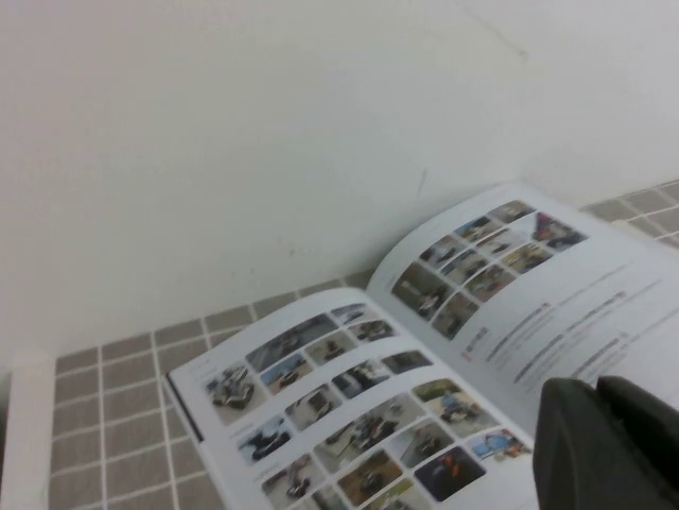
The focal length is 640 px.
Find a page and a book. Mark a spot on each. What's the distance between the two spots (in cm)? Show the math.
Page: at (321, 409), depth ≈ 49.8 cm
Book: at (389, 395), depth ≈ 49.8 cm
Gap across the image ≈ 5.4 cm
Depth gap = 49.8 − 49.8 = 0.0 cm
Total distance = √(gap across the image² + depth gap²) = √(5.4² + 0.0²) = 5.4 cm
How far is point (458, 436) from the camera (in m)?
0.465
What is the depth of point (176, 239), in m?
0.570
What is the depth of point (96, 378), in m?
0.576
